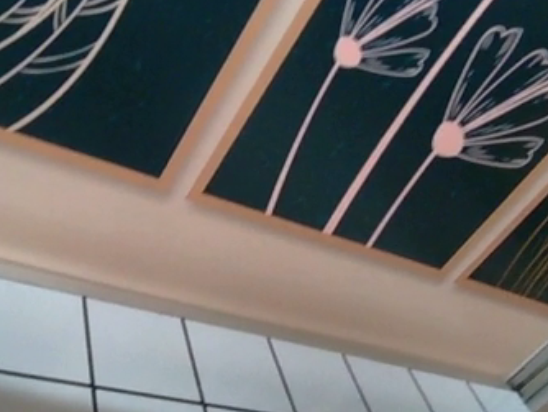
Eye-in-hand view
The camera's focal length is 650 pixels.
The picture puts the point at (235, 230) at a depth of 61.6 centimetres.
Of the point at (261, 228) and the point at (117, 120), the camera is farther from the point at (261, 228).
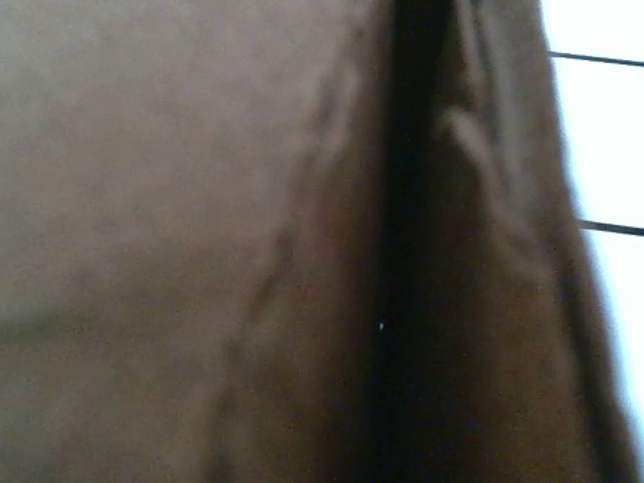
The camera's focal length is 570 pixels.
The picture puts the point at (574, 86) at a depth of 25.0 centimetres.
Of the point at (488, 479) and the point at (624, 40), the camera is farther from the point at (624, 40).
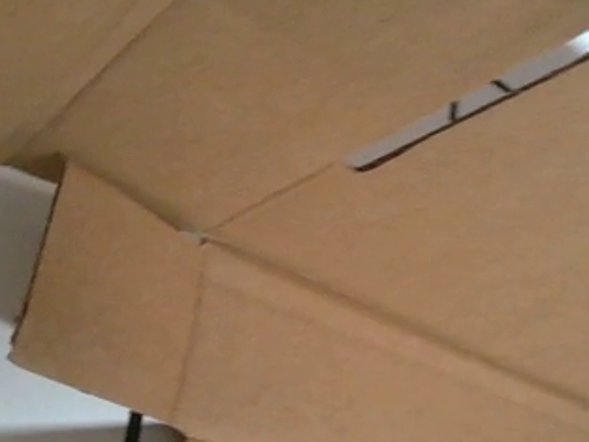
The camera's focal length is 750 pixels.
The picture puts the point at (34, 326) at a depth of 14.7 centimetres.
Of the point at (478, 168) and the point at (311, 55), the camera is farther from the point at (478, 168).
